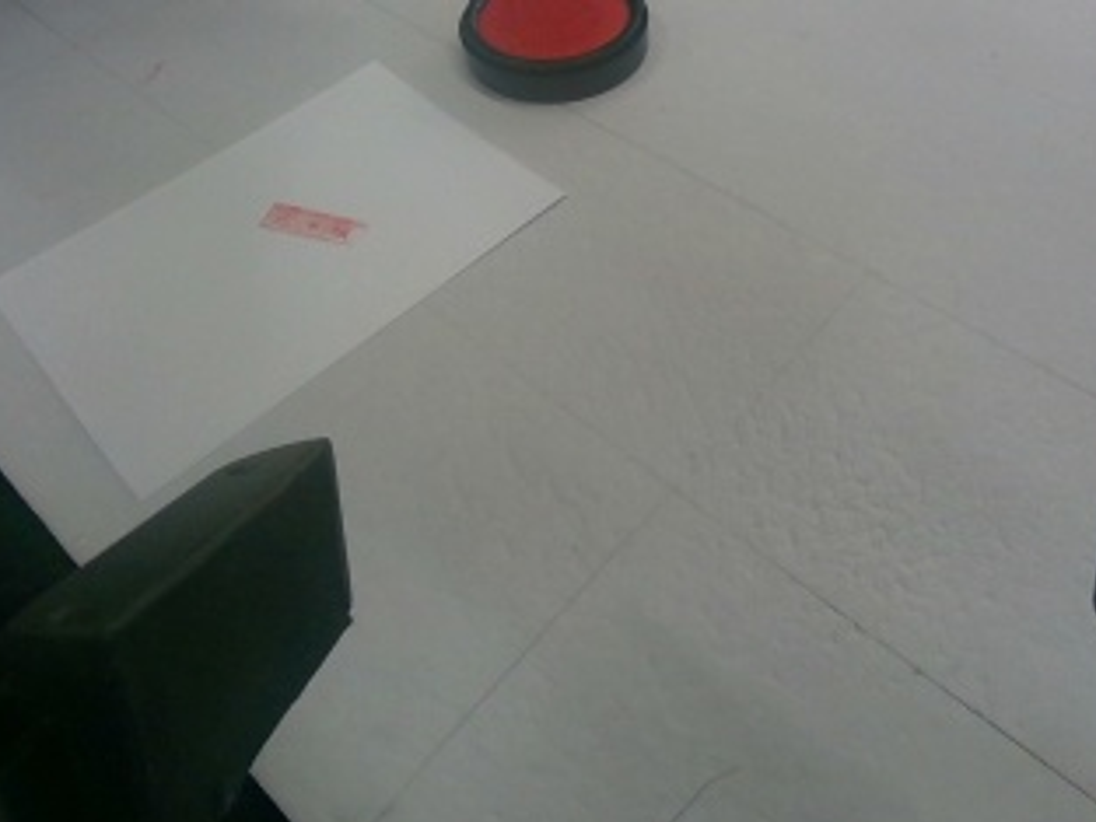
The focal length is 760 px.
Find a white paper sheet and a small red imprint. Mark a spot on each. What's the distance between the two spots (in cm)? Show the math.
White paper sheet: at (190, 306), depth: about 22.6 cm
Small red imprint: at (292, 218), depth: about 24.3 cm
Difference across the image: about 3.8 cm
Depth difference = 24.3 - 22.6 = 1.7 cm
Total distance = sqrt(difference across the image^2 + depth difference^2) = sqrt(3.8^2 + 1.7^2) = 4.2 cm
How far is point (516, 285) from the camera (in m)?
0.226
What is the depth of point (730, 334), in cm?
21.5
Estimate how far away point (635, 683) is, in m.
0.167
